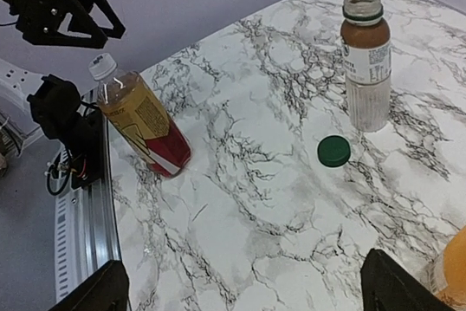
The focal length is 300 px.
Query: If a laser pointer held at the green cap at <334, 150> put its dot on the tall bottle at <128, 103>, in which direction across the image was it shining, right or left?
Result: left
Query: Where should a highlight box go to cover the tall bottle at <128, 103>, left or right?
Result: left
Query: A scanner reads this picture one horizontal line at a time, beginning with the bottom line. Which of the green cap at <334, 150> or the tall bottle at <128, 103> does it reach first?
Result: the green cap
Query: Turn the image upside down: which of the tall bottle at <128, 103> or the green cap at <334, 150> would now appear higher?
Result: the green cap
